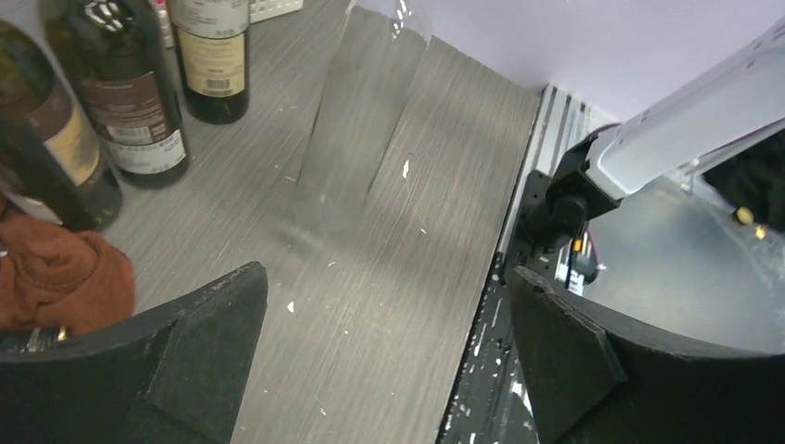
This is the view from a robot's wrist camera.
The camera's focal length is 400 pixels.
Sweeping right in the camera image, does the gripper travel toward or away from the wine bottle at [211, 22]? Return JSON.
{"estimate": "away from"}
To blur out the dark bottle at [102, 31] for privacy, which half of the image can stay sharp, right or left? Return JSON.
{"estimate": "right"}
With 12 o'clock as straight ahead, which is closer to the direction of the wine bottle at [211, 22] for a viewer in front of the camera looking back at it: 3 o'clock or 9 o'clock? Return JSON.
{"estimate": "3 o'clock"}
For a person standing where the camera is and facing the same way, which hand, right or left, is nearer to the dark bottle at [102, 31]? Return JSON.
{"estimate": "left"}
